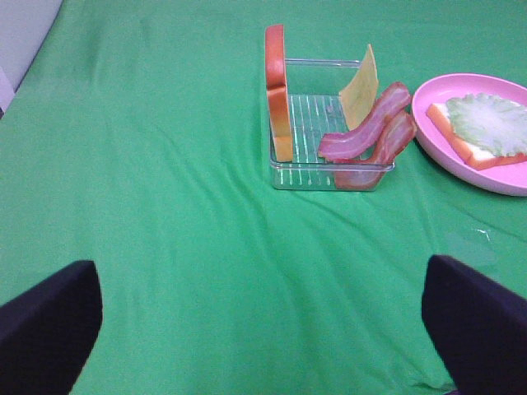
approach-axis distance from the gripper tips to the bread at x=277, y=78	318 mm
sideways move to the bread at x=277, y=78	right 21 mm
